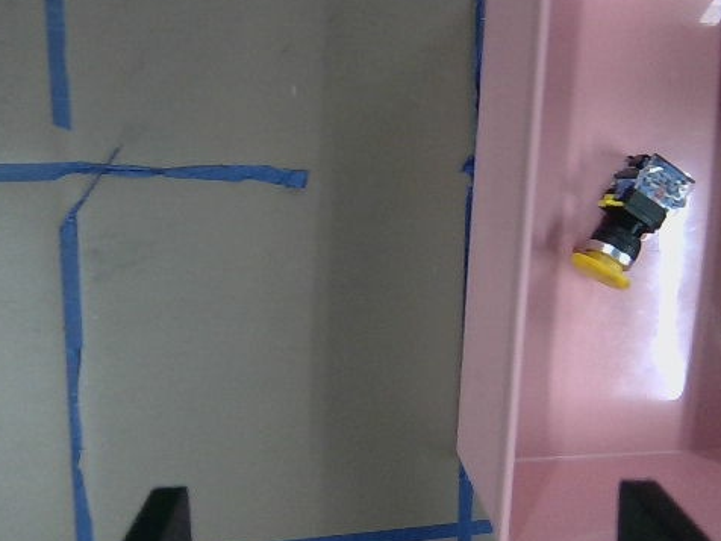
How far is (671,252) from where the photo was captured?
0.454 m

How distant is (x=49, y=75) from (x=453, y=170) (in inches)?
9.20

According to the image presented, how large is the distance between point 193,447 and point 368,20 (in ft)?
0.887

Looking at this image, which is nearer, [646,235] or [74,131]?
[74,131]

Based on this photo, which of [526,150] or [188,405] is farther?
[188,405]

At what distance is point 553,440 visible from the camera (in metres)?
0.459

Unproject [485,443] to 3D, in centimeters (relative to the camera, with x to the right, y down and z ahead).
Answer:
(6.8, 9.4, 38.9)

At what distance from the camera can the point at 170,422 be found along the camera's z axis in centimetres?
41.5

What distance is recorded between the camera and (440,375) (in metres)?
0.440

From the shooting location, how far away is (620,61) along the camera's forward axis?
428mm

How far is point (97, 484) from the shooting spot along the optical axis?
1.356ft

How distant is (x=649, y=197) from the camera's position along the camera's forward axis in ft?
1.350

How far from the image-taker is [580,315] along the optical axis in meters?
0.449

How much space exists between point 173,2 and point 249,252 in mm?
144

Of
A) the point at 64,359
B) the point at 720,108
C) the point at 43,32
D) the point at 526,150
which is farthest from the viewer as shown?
the point at 720,108

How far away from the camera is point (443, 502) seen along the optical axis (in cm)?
45.4

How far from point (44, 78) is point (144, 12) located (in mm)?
64

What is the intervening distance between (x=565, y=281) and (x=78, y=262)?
0.292m

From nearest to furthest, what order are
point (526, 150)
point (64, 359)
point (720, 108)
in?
point (526, 150) < point (64, 359) < point (720, 108)

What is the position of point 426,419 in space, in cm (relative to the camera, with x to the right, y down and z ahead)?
(4.1, 9.2, 44.3)

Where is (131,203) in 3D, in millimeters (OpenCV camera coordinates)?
(-129, -37, 392)

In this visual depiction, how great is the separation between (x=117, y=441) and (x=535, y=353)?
10.20 inches

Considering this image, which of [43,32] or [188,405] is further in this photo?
[188,405]
